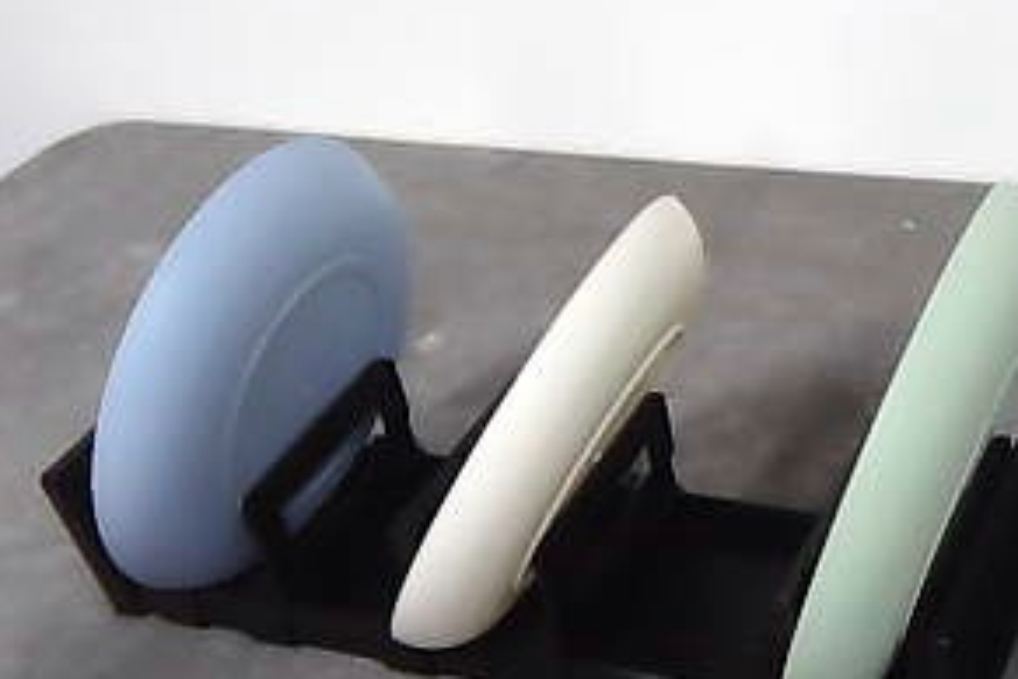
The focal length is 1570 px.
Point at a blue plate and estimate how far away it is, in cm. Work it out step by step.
Location: (274, 299)
Endpoints: (110, 549), (370, 172)
Apparent size = √((370 - 110)² + (549 - 172)²) = 458 px
Real size ≈ 17.8 cm
Depth = focal length × real size / apparent size = 1570 × 17.8 / 458 = 61.0 cm
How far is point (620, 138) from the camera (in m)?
0.951
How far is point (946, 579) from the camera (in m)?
0.522
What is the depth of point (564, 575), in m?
0.598
